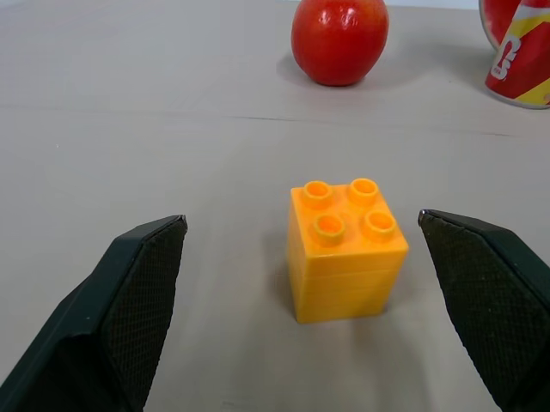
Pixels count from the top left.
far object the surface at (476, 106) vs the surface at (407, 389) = The surface at (476, 106).
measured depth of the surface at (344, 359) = 11.2 centimetres.
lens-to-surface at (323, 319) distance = 12.1 centimetres.
